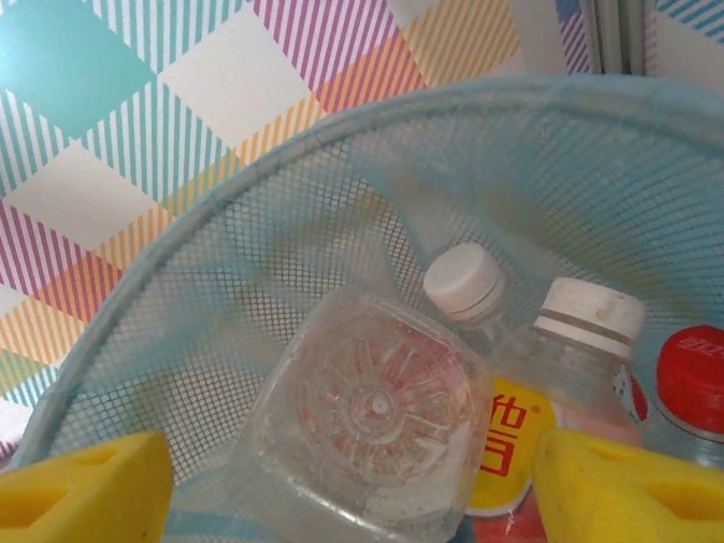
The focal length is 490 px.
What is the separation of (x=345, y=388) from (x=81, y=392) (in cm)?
11.8

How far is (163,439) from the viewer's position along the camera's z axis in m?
0.09

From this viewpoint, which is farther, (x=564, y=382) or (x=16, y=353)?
(x=16, y=353)

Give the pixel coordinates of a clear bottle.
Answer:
(374, 433)

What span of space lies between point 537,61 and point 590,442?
457mm

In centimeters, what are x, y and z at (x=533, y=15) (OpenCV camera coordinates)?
(14.8, -22.2, 42.5)

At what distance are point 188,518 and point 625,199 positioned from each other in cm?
21.6

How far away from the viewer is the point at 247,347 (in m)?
0.23

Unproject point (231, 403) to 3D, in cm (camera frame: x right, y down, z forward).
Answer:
(-6.4, 6.4, 23.5)

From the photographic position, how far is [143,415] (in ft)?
0.67

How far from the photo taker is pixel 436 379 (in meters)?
0.14

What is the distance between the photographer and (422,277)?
23.7 centimetres

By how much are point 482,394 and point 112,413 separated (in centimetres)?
14.9

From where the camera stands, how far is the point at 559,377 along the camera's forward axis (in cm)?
15.2

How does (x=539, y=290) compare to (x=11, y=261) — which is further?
(x=11, y=261)

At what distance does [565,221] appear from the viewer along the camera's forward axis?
186 mm

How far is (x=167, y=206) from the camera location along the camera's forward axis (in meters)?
0.45

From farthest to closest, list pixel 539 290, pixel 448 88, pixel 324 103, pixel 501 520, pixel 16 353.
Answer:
pixel 16 353
pixel 324 103
pixel 539 290
pixel 448 88
pixel 501 520
